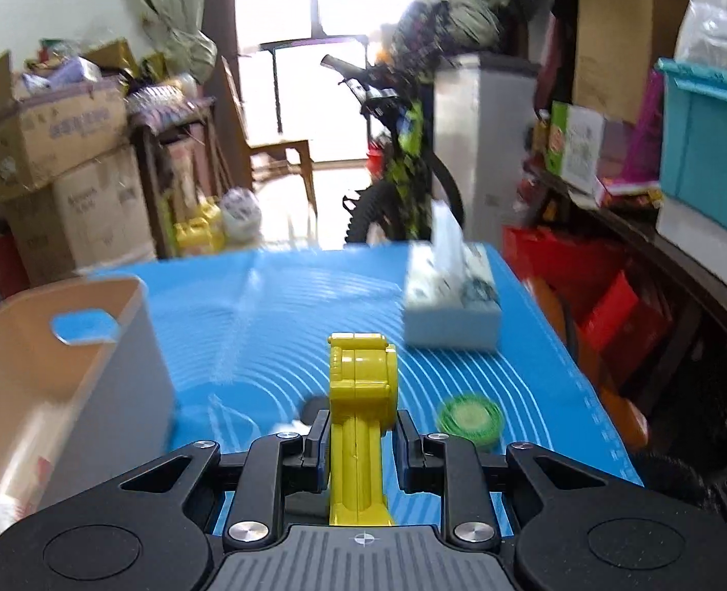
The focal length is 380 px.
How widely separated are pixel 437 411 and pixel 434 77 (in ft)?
6.124

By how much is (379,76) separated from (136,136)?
2.732 ft

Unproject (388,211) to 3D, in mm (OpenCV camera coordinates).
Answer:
(53, -182, 815)

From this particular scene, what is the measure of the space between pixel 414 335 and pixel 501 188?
3.968ft

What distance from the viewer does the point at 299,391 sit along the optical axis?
31.9 centimetres

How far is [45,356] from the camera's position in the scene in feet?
0.921

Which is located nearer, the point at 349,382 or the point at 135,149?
the point at 349,382

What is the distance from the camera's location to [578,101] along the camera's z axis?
84.8 centimetres

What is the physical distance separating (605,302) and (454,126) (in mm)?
1093

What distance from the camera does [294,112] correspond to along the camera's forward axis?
9.401 feet

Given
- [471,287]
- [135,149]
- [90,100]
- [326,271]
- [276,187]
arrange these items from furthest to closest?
[276,187], [135,149], [90,100], [326,271], [471,287]

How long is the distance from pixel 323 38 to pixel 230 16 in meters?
1.003

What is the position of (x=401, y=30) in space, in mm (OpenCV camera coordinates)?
(202, -1443, 1706)

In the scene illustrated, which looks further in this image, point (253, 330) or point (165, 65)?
point (165, 65)

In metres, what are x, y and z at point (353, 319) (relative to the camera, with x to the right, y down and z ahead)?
(-0.011, 0.025, 0.408)

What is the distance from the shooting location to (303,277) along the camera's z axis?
0.492 meters

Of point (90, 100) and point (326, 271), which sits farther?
point (90, 100)

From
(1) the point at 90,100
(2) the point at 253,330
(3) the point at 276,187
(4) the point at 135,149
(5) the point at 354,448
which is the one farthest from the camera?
(3) the point at 276,187

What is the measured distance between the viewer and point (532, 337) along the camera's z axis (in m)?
0.370

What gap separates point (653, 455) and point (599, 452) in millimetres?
316

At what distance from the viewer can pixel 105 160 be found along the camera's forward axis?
34.88 inches

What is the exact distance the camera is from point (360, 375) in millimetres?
123

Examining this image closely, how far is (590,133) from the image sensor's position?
0.767m
